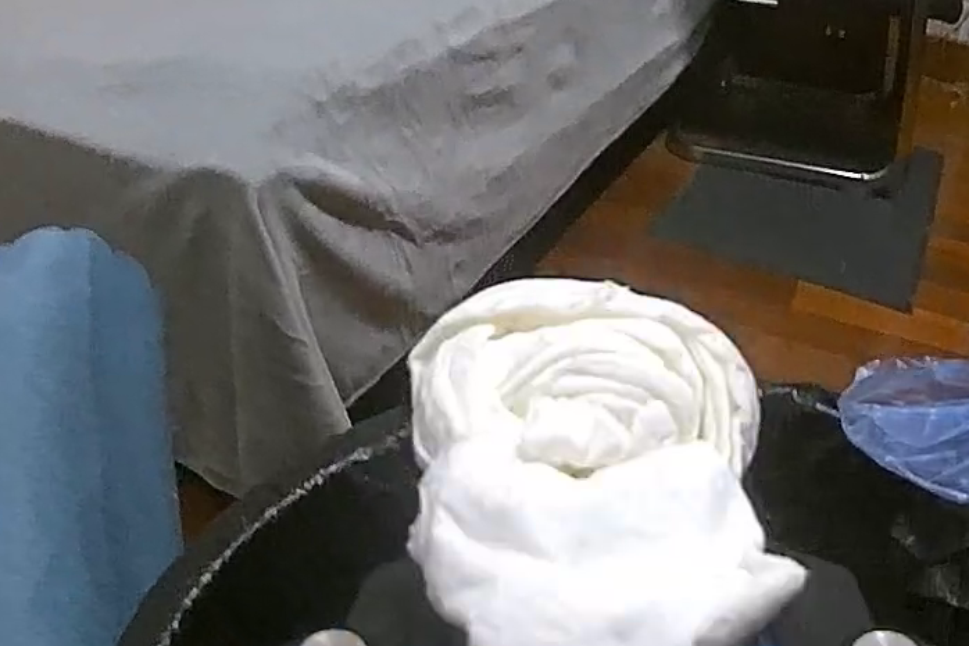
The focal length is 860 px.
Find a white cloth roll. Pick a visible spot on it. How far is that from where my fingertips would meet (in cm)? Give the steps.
Where the fingertips would meet: pixel (609, 511), depth ~ 13.1 cm
White cloth roll: pixel (590, 541), depth ~ 8.8 cm
Ahead = object depth - fingertip depth = 8.8 - 13.1 = -4.3 cm
Right of the fingertips ~ -0.2 cm
Down from the fingertips ~ -0.8 cm
Total distance = sqrt(ahead**2 + right**2 + down**2) = sqrt((-4.3)**2 + (-0.2)**2 + (-0.8)**2) = 4.4 cm
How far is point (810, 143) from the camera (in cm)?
178.8
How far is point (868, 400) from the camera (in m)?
0.190
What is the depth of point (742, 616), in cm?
8.4
